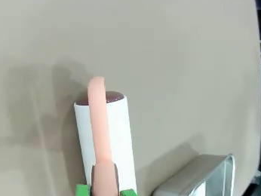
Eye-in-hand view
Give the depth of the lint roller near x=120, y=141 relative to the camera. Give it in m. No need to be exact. It's about 0.22 m away.
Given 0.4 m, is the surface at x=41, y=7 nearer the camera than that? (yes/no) Yes.
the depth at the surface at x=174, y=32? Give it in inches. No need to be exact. Estimated at 14 in.
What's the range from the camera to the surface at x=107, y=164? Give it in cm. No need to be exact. About 17 cm.
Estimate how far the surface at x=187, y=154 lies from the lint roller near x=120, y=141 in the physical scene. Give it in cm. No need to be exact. The distance is about 22 cm.
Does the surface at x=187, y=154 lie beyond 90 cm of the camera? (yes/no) No.
